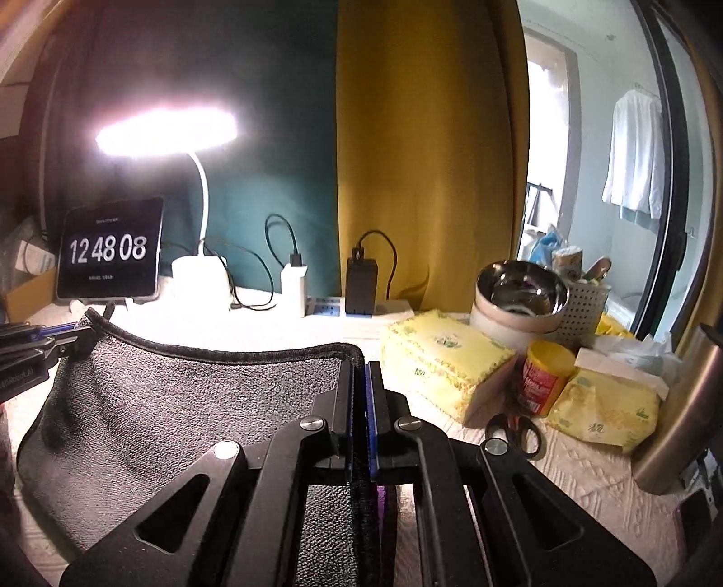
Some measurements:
How far does the spot at pixel 323,477 lie from the point of view of this shot? I need it in millimetres.
65
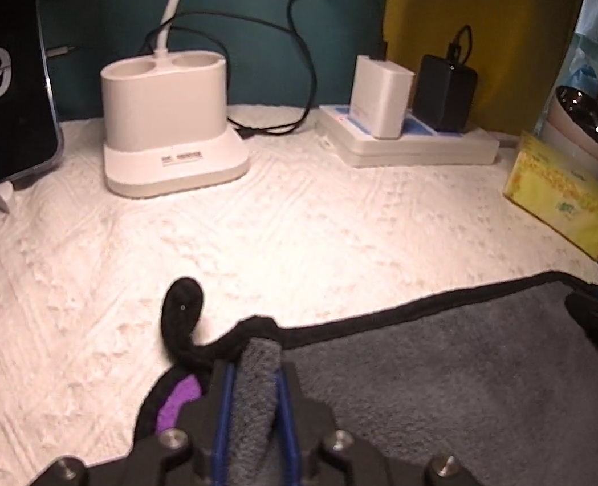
How far does the spot at pixel 403,47 lie from the point of view of this shot? I need it in millimetres.
315
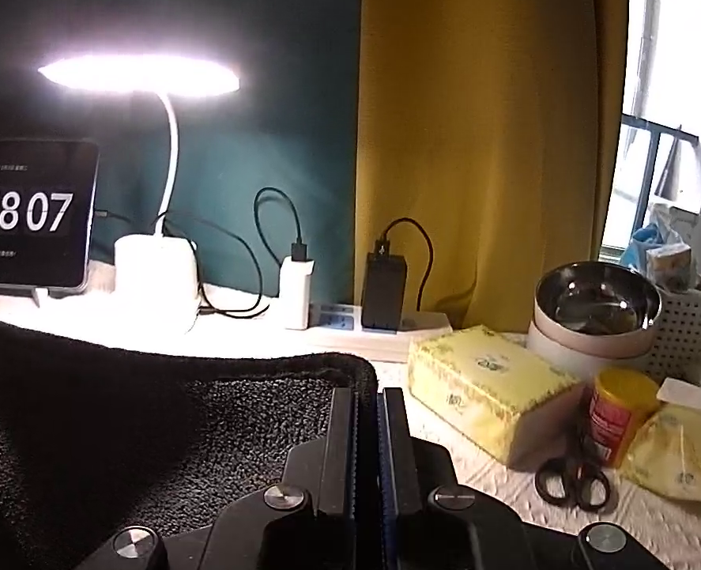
How far does the spot at pixel 335,264 lie from the point of view of this shot? I need it in millimetres.
544
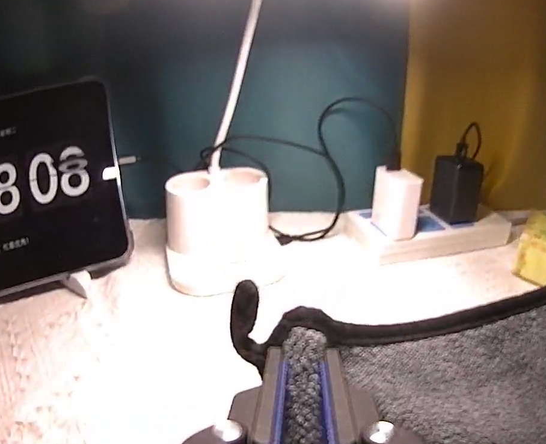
How far does the spot at pixel 51,156 lie from the point of view of this shot? I need it in millimetres.
290
